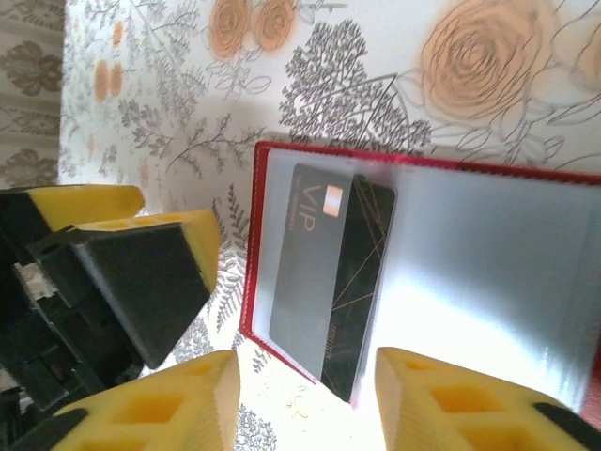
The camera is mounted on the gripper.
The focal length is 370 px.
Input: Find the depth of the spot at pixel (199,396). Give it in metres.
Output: 0.068
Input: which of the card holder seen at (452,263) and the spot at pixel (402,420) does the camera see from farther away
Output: card holder seen at (452,263)
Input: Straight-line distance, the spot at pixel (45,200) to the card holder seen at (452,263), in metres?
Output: 0.218
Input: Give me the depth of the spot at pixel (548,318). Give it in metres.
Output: 0.104
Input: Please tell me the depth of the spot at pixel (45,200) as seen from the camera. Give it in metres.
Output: 0.209
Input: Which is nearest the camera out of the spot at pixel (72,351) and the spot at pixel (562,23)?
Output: spot at pixel (562,23)
